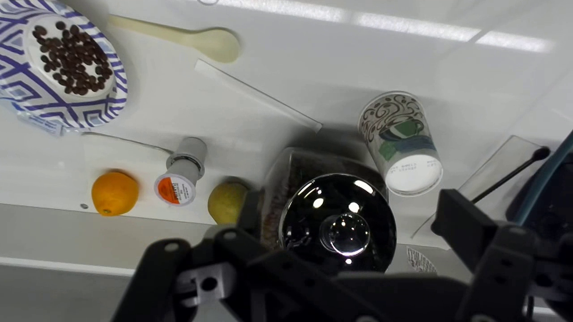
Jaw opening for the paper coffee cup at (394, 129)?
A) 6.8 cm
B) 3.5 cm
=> A) 6.8 cm
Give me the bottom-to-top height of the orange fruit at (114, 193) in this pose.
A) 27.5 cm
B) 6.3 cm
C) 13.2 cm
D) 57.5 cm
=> B) 6.3 cm
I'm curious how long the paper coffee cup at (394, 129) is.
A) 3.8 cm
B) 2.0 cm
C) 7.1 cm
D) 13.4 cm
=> D) 13.4 cm
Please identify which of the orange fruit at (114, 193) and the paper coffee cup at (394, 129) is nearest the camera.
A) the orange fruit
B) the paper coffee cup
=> B) the paper coffee cup
